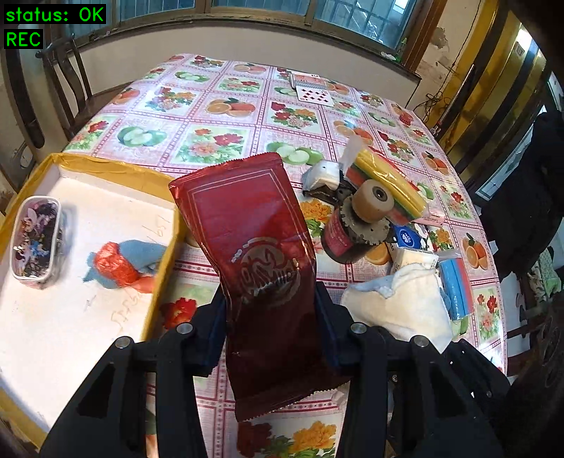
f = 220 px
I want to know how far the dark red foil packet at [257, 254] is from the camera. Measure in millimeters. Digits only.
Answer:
109
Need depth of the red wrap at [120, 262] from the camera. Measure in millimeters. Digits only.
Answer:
148
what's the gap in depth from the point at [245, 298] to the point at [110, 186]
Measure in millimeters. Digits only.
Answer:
100
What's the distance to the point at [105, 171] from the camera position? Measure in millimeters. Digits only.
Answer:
187
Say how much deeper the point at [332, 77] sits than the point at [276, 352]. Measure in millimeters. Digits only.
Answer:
934
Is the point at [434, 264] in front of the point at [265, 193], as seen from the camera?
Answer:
No
